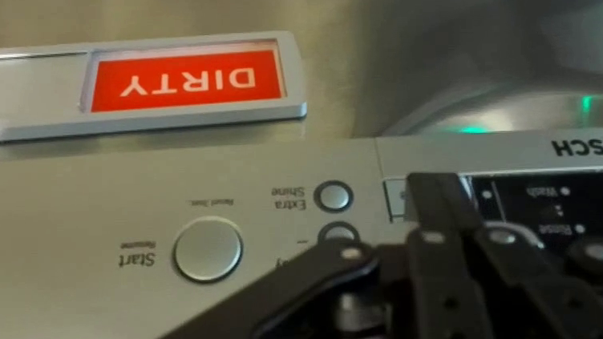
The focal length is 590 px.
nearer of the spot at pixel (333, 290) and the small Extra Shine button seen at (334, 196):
The spot at pixel (333, 290)
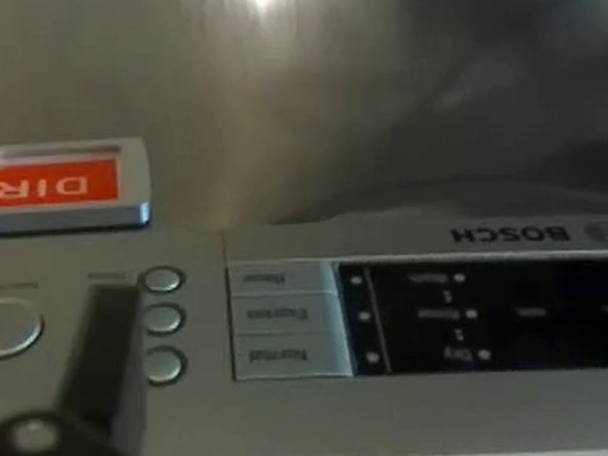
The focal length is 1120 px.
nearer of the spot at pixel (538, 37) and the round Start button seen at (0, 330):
The round Start button seen at (0, 330)
